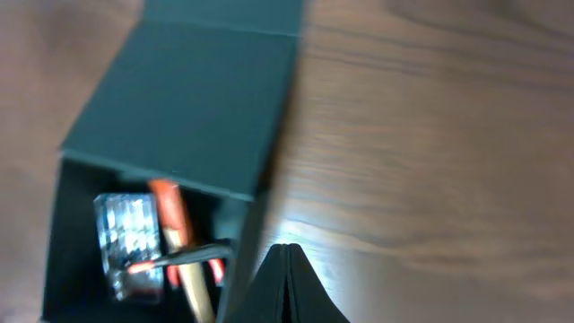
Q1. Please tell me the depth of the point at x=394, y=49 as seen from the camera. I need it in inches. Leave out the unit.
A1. 11.4

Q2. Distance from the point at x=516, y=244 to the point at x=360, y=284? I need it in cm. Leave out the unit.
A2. 15.4

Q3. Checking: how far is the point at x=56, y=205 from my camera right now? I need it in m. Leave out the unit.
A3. 0.284

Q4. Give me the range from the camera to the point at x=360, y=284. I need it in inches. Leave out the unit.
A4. 12.1

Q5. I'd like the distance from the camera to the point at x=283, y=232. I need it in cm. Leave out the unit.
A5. 32.3

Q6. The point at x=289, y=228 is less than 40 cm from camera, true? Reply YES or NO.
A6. YES

